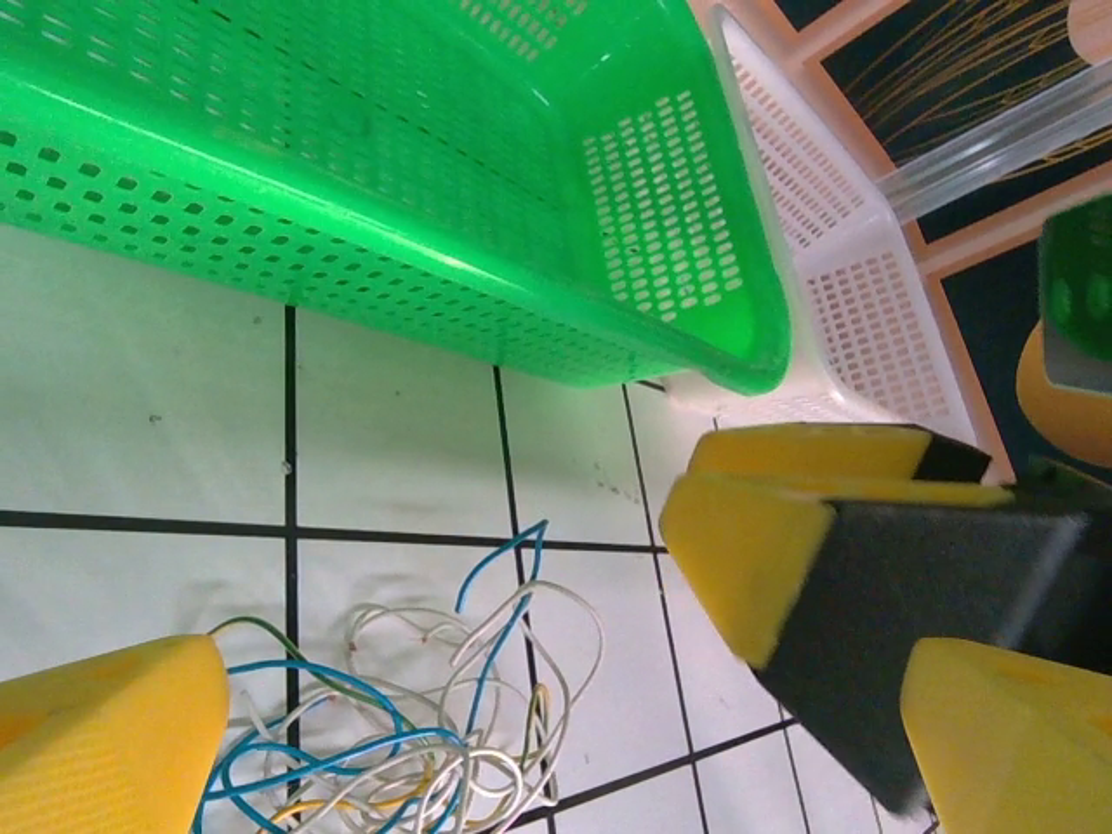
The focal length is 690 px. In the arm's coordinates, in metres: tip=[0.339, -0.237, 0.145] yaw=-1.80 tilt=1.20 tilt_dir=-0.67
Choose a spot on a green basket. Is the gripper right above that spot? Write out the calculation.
Green basket: at (496, 181)
Spot straight below the gripper: (162, 739)
Gap right in the picture ~ 0.083 m
Gap up in the picture ~ 0.268 m
Picture right, in the arm's axes = (cos(yaw), sin(yaw)) = (cos(-1.80), sin(-1.80)) = (-0.227, -0.974)
Picture up, in the arm's axes = (-sin(yaw), cos(yaw)) = (0.974, -0.227)
Move = gap right * picture right + gap up * picture up = 0.083 * (-0.227, -0.974) + 0.268 * (0.974, -0.227) = (0.242, -0.142) m
Target = tip + move = (0.339, -0.237) + (0.242, -0.142) = (0.581, -0.379) m
Length of the move = sqrt(0.242**2 + (-0.142)**2) = 0.281 m
Lined up (within 0.02 m)? 0.281 >= 0.02, so no
